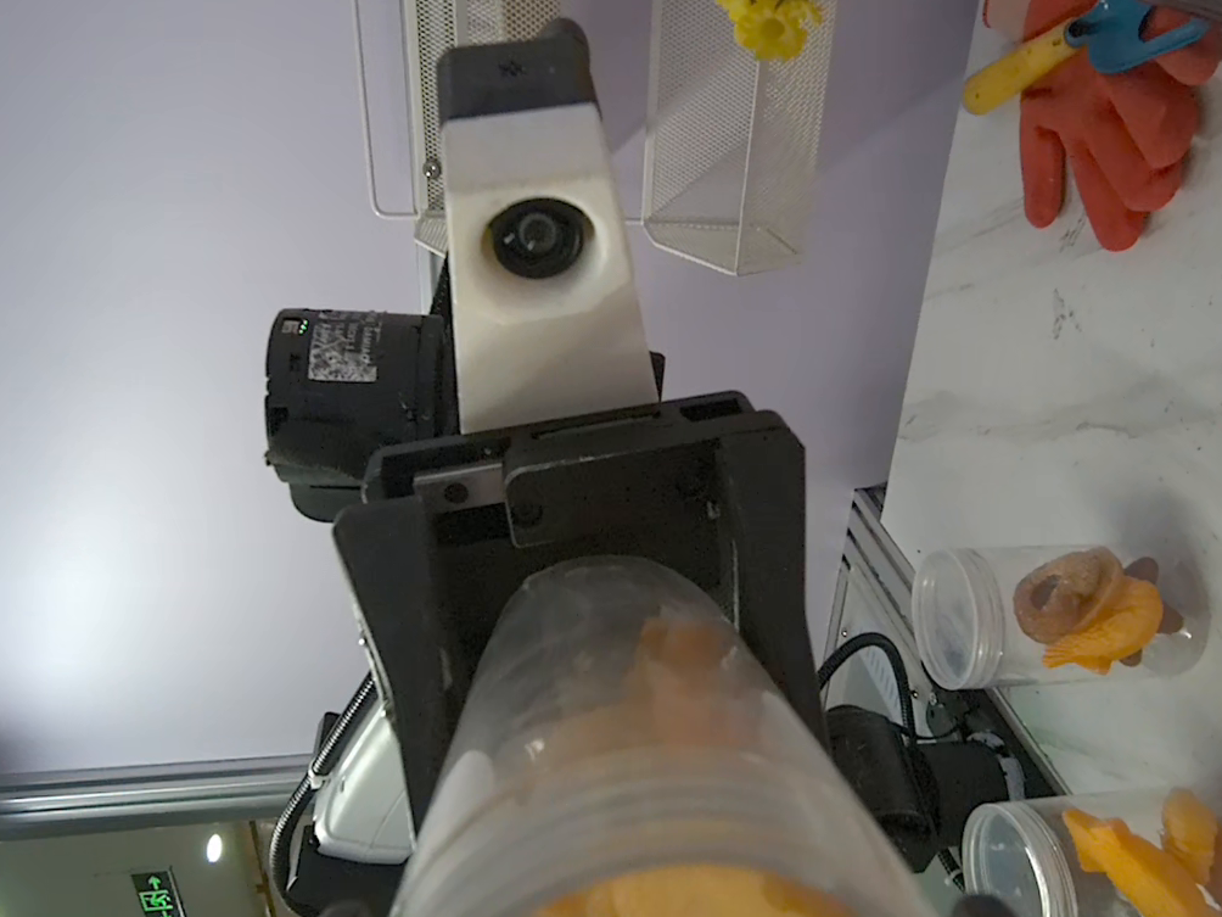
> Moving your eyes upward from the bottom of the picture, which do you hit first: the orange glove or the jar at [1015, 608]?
the jar
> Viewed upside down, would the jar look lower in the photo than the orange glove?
no
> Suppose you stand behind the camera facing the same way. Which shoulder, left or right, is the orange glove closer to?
right
